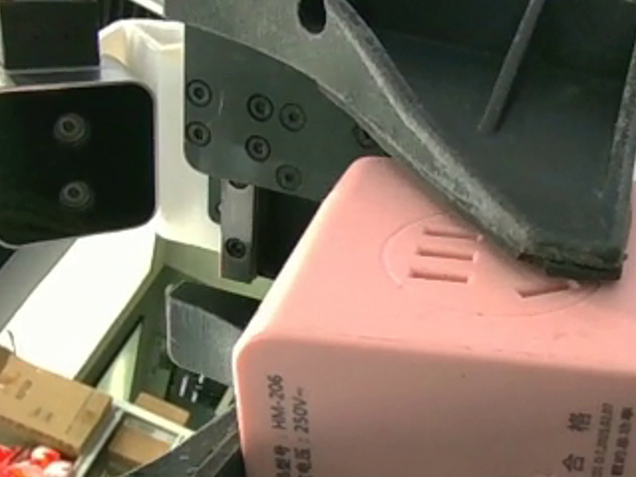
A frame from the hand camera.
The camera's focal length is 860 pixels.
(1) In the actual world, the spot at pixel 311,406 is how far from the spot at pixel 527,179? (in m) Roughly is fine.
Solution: 0.04 m
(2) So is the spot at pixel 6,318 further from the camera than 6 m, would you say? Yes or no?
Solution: No
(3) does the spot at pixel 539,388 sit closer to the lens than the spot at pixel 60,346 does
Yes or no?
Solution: Yes
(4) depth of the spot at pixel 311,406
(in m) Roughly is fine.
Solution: 0.11 m
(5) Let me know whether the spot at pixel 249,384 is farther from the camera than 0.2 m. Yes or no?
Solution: No
